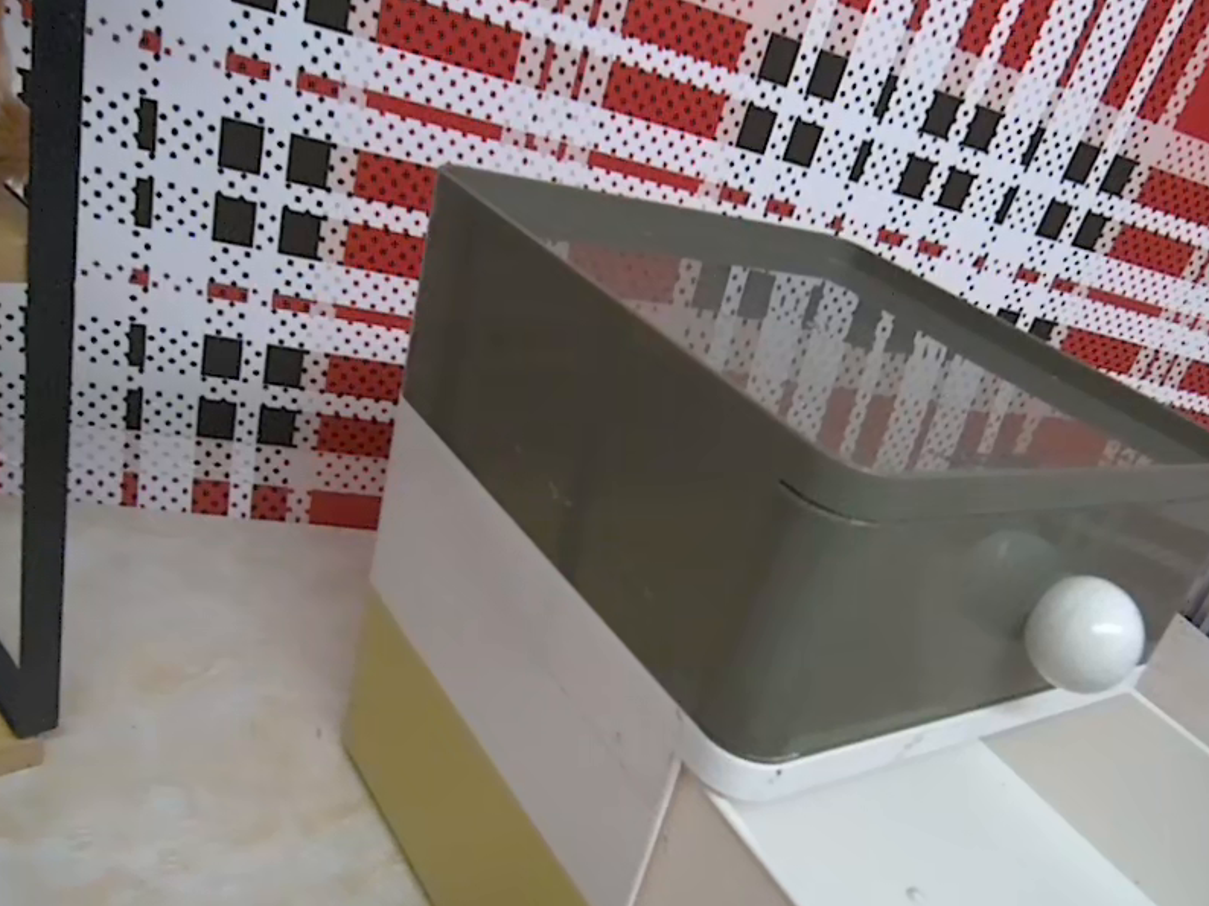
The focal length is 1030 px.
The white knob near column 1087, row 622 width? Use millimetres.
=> 29 millimetres
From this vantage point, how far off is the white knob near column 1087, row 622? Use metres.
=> 0.259 metres
